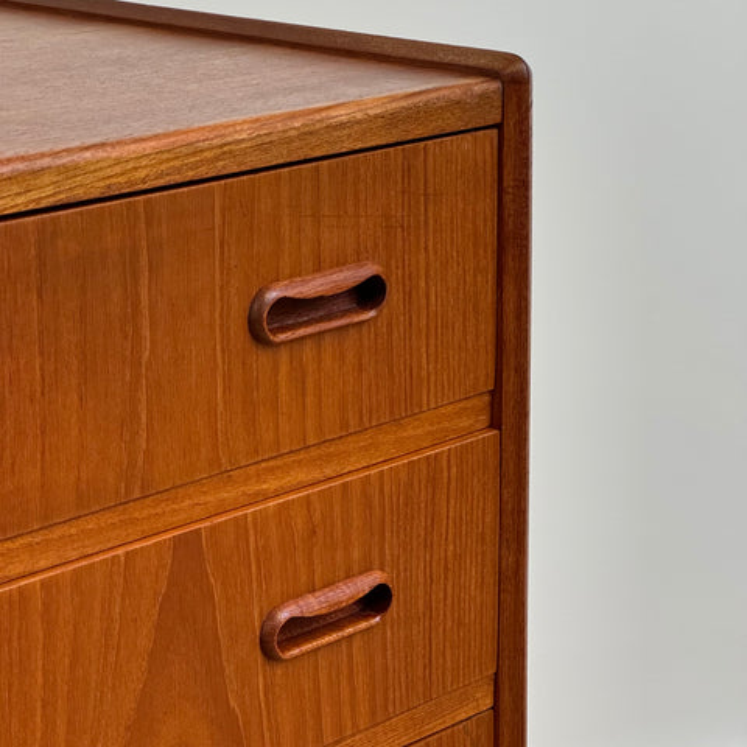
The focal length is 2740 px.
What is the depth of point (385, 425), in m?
1.568
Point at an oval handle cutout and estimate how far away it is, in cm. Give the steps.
Location: (316, 302)
Endpoints: (249, 322), (385, 282)
Span in the image = sqrt((385 - 249)^2 + (322 - 282)^2) = 142 px
Actual span ≈ 7.8 cm
Depth = focal length * actual span / span in the image = 2740 * 7.8 / 142 = 150.5 cm
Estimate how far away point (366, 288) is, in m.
1.546
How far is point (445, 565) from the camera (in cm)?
162.0
